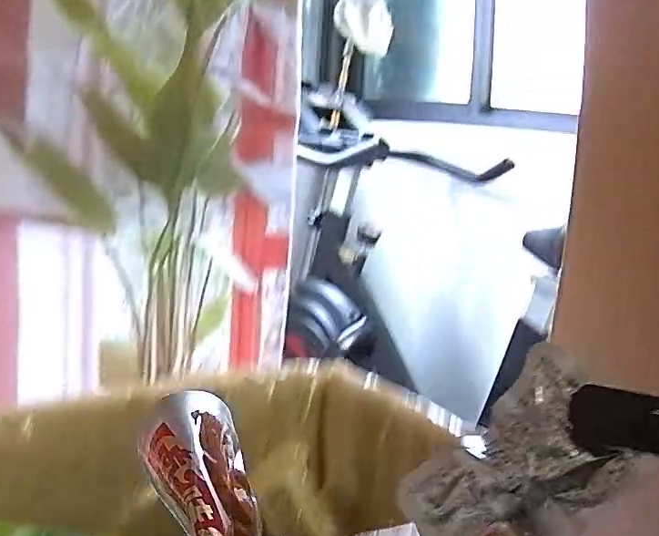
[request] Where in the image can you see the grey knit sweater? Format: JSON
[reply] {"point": null}
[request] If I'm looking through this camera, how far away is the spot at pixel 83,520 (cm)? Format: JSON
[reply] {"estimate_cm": 37.5}
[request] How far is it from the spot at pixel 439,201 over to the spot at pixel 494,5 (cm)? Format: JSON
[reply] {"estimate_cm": 58.4}
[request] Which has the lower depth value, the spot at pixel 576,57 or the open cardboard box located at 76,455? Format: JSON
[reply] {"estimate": "open cardboard box located at 76,455"}
